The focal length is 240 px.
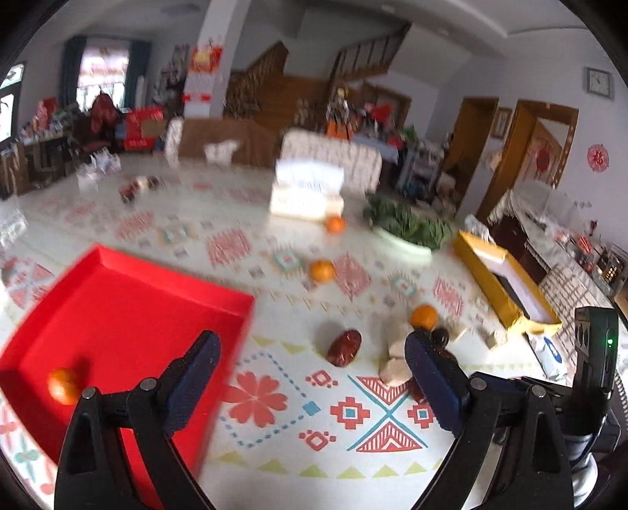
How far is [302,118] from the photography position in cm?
305.2

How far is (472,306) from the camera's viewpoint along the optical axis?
36.3 cm

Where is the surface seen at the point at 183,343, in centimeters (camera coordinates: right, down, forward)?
(-12.3, 7.6, 19.8)

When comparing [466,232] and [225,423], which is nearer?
[225,423]

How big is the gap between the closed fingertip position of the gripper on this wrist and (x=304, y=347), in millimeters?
117

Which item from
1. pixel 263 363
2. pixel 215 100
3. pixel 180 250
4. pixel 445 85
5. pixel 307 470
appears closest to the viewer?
pixel 307 470

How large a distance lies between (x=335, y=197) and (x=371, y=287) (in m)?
0.202

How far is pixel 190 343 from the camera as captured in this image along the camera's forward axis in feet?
0.659

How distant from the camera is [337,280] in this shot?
1.108 feet

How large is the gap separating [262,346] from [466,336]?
0.950ft

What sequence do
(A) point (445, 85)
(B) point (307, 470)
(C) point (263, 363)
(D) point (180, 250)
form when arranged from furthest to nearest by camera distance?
(A) point (445, 85)
(D) point (180, 250)
(C) point (263, 363)
(B) point (307, 470)

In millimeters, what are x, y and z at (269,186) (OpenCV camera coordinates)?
(-111, -196, 578)

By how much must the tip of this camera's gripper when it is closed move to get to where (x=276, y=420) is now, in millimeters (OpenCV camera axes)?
(-30, 93, 37)

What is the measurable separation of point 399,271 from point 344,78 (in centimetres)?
491.9

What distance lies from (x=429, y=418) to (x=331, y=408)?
105 mm

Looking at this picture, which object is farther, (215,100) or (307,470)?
(215,100)

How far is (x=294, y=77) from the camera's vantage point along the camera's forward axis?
3.480m

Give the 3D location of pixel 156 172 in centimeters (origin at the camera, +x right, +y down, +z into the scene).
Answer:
(-43.9, -26.0, 53.6)

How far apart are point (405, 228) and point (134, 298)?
0.477 meters

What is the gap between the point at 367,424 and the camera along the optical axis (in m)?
0.178

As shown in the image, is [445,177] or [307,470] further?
[445,177]

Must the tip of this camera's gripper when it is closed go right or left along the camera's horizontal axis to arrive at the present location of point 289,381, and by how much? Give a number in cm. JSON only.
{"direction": "left", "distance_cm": 2.2}

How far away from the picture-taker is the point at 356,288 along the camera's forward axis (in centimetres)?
33.3

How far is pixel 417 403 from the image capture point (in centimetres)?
20.1

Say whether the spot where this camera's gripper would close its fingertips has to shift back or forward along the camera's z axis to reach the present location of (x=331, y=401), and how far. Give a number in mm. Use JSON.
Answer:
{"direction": "forward", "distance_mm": 61}

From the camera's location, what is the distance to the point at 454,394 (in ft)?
0.201

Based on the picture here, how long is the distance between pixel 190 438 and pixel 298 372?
0.384ft
